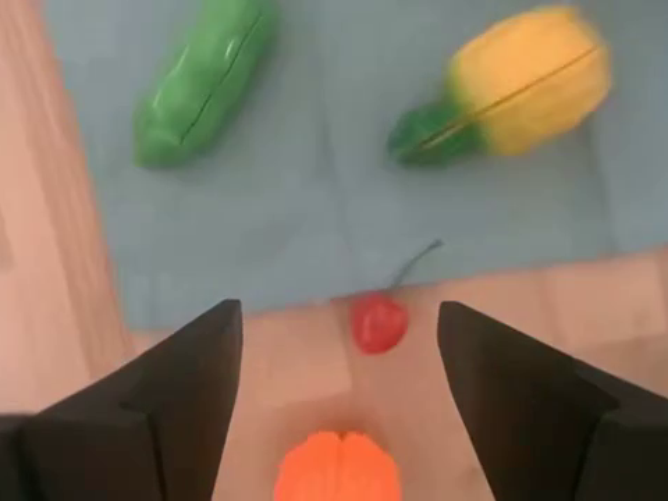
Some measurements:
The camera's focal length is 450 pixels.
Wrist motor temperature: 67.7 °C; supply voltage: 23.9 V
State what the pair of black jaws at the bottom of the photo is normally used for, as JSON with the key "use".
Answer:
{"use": "gripping objects"}
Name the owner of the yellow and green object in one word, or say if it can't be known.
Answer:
Unknown
Which side would I find the red cherry located at <377, 323> on relative to my fingers, left or right? Reply in plain English.
Answer:
Right for the red cherry located at <377, 323>.
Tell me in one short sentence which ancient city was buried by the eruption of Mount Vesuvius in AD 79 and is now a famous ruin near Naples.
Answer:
The city was Pompeii.
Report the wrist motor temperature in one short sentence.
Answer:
The wrist motor temperature is 67.7 °C.
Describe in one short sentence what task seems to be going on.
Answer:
The gripper seems to be reaching for a small red cherry.
